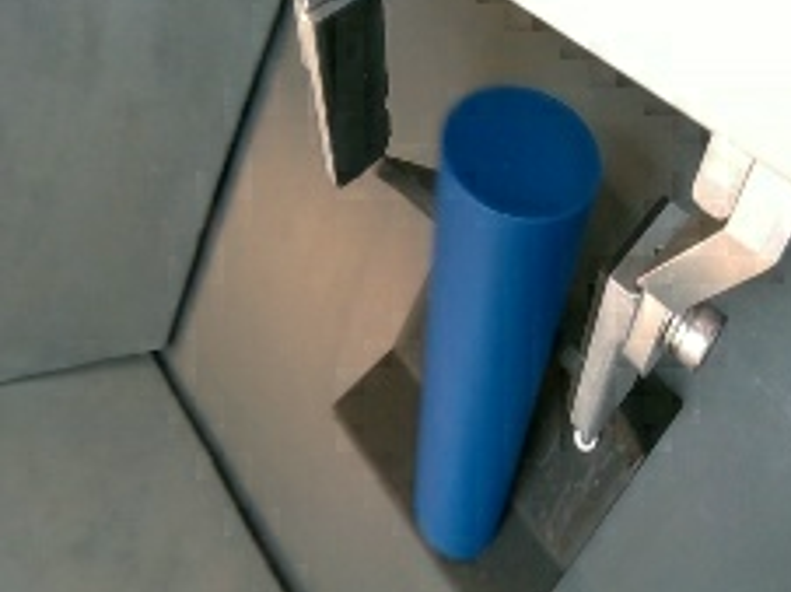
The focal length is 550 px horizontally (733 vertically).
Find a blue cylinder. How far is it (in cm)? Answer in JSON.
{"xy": [519, 173], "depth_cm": 13.0}
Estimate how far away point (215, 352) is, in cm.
37.5
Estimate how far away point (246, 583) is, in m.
0.348
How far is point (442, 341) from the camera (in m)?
0.164
